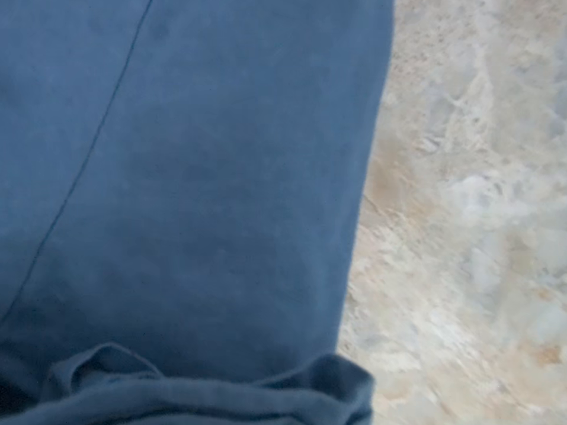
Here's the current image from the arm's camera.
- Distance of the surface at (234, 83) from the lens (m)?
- 0.111 metres
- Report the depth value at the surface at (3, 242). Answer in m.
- 0.096 metres
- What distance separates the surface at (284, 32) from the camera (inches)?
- 4.5 inches
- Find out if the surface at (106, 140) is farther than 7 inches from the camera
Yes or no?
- No
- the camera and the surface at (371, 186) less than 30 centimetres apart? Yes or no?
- Yes
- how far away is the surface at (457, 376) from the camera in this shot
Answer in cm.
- 14.9 centimetres
